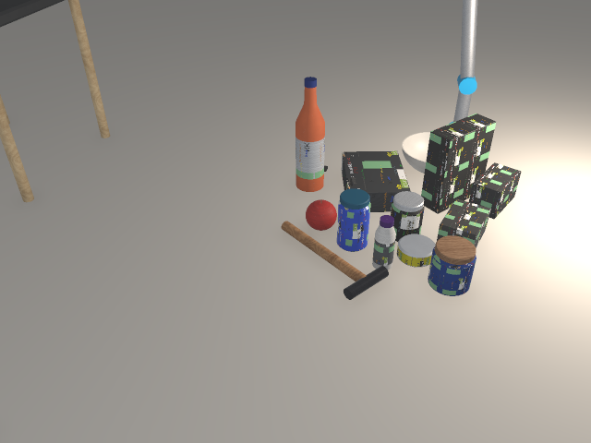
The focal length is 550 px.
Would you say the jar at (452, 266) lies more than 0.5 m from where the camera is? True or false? True
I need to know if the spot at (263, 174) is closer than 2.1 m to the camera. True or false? True
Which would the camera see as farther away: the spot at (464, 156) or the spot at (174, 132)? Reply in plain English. Looks like the spot at (174, 132).
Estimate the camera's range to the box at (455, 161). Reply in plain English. 1.32 m.
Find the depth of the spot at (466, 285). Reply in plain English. The camera is 1.13 m from the spot at (466, 285).
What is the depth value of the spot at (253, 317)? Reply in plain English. The depth is 1.10 m.
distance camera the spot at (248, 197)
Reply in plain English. Estimated at 1.45 m.
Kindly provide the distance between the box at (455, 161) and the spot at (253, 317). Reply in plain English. About 0.62 m, straight-line.
